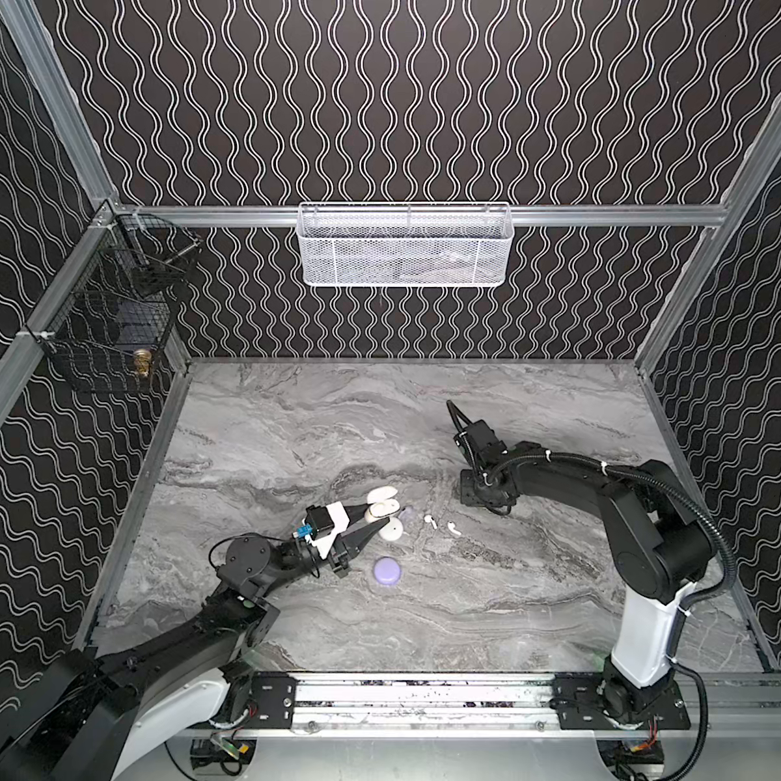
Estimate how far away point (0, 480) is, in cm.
68.7
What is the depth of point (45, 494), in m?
0.79
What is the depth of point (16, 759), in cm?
42.1
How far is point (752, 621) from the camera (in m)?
0.89
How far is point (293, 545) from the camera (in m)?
0.68
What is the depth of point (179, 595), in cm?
87.0
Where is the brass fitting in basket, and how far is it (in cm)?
(142, 356), 83.3 cm
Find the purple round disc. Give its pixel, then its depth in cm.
(386, 570), 88.6 cm
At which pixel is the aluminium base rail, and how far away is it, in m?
(430, 699), 0.772 m
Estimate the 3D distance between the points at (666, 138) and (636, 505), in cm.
71.0
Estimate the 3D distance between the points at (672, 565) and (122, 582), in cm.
89.3
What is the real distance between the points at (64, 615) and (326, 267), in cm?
75.9
